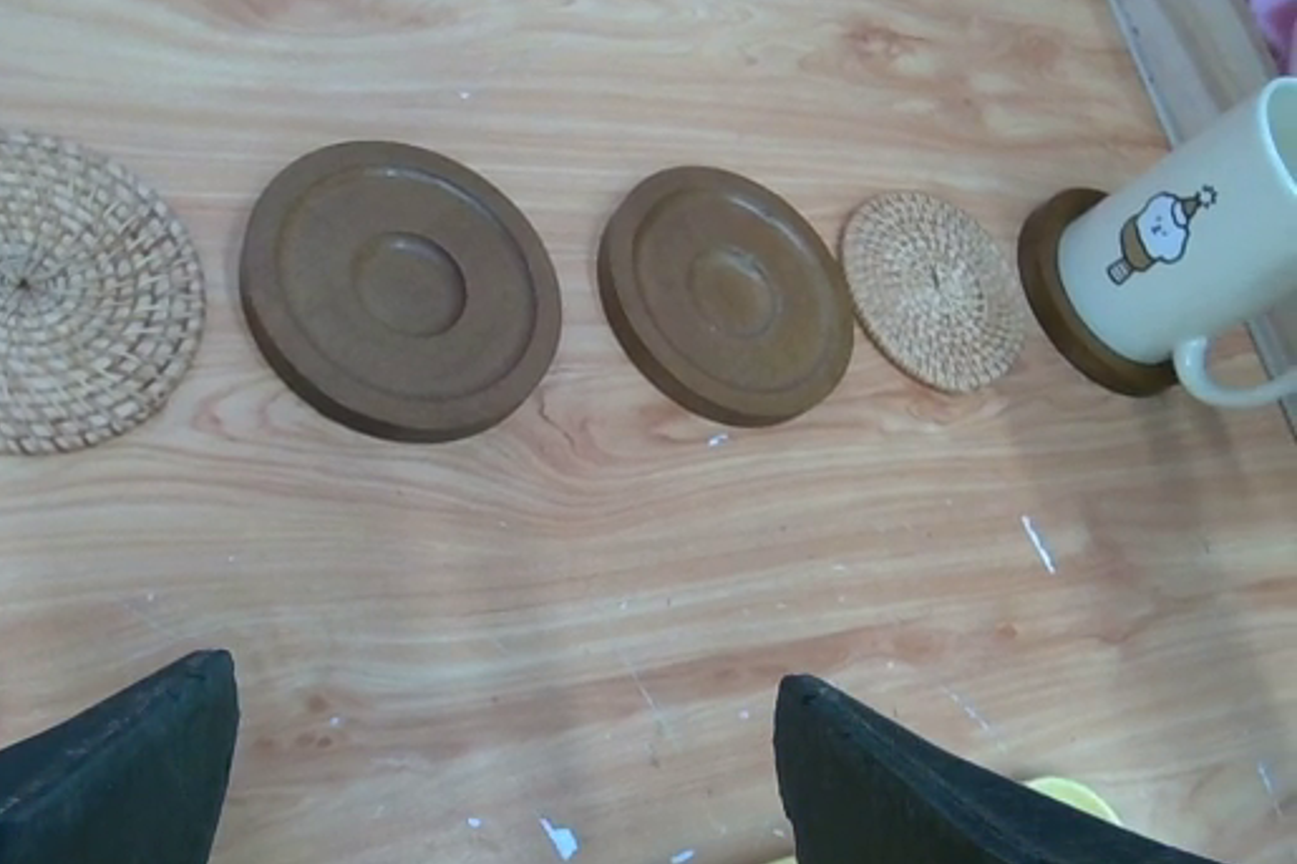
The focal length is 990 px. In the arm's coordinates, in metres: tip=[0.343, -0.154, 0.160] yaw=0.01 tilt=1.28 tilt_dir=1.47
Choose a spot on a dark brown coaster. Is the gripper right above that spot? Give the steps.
Dark brown coaster: pixel (399, 285)
Where the gripper would land: (329, 811)
Offset right in the image ≈ 0.005 m
Offset up in the image ≈ 0.171 m
Image right, in the arm's axes = (cos(yaw), sin(yaw)) = (cos(0.01), sin(0.01)) = (1.000, 0.010)
Image up, in the arm's axes = (-sin(yaw), cos(yaw)) = (-0.010, 1.000)
Move = offset right × image right + offset up × image up = 0.005 × (1.000, 0.010) + 0.171 × (-0.010, 1.000) = (0.003, 0.171) m
New position = tip + move = (0.343, -0.154) + (0.003, 0.171) = (0.346, 0.017) m
Length of the move = √(0.003² + 0.171²) = 0.171 m
Lined up (within 0.02 m)? 0.171 ≥ 0.02, so no
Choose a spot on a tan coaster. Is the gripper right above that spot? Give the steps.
Tan coaster: pixel (1, 290)
Where the gripper would land: (329, 811)
Offset right in the image ≈ -0.113 m
Offset up in the image ≈ 0.138 m
Image right, in the arm's axes = (cos(yaw), sin(yaw)) = (cos(0.01), sin(0.01)) = (1.000, 0.010)
Image up, in the arm's axes = (-sin(yaw), cos(yaw)) = (-0.010, 1.000)
Move = offset right × image right + offset up × image up = -0.113 × (1.000, 0.010) + 0.138 × (-0.010, 1.000) = (-0.114, 0.137) m
New position = tip + move = (0.343, -0.154) + (-0.114, 0.137) = (0.229, -0.017) m
Length of the move = √((-0.114)² + 0.137²) = 0.178 m
Lined up (within 0.02 m)? 0.178 ≥ 0.02, so no
